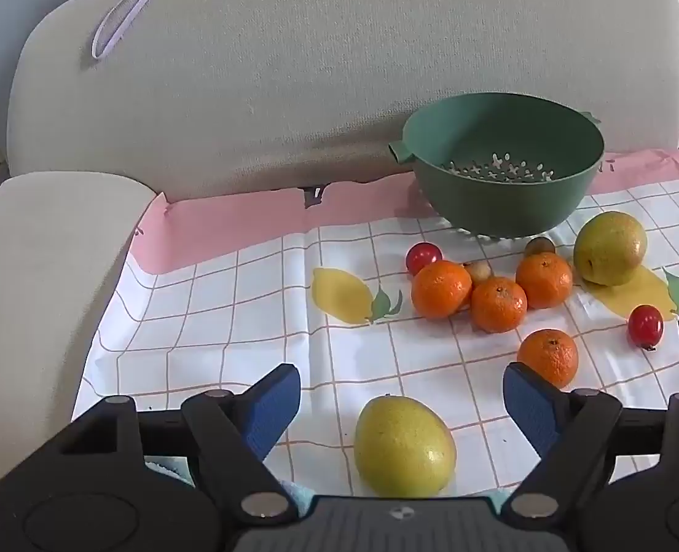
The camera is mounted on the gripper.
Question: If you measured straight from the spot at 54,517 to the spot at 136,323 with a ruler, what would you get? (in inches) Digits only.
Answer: 15.2

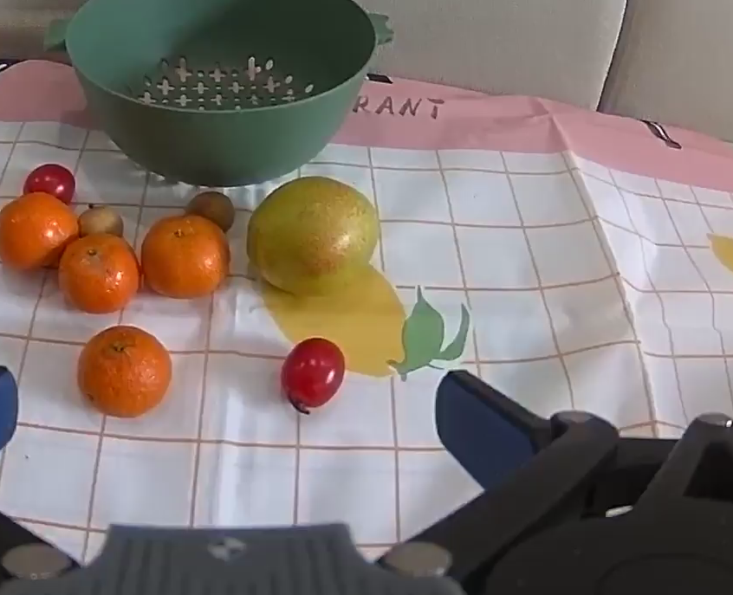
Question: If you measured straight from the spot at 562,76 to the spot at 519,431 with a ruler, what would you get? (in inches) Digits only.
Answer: 20.5

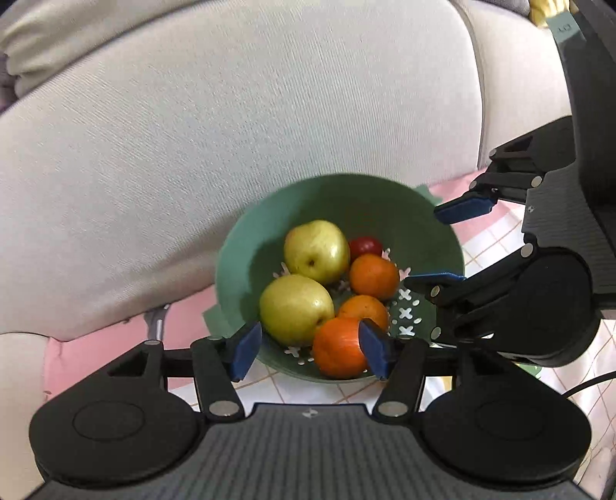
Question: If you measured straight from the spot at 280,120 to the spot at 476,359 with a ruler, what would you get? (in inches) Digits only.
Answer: 10.4

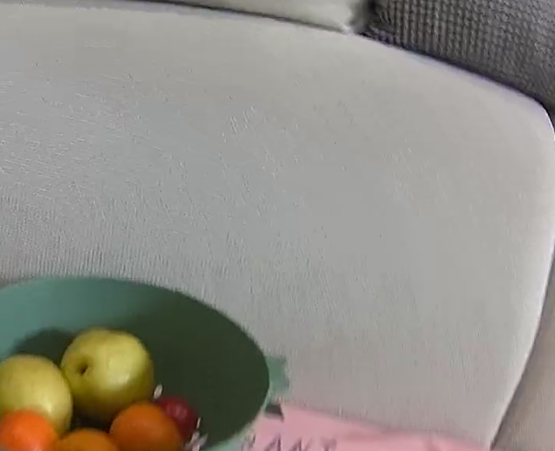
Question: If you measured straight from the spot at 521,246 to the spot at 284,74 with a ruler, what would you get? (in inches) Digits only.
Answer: 9.5

